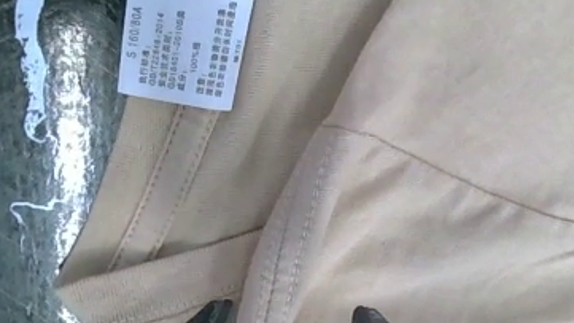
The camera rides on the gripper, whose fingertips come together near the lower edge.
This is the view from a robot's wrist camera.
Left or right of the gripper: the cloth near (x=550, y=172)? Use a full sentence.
To center on the cloth near (x=550, y=172), the arm must translate right.

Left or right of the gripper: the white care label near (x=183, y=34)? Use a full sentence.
To center on the white care label near (x=183, y=34), the arm must translate left.

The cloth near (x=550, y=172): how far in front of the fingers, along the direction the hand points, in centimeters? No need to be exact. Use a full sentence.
Projected onto the approach axis, the distance from the fingertips to the cloth near (x=550, y=172) comes to 6 centimeters.

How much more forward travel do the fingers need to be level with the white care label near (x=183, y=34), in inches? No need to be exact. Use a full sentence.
In the gripper's forward direction, the gap from the tips to the white care label near (x=183, y=34) measures 2 inches.

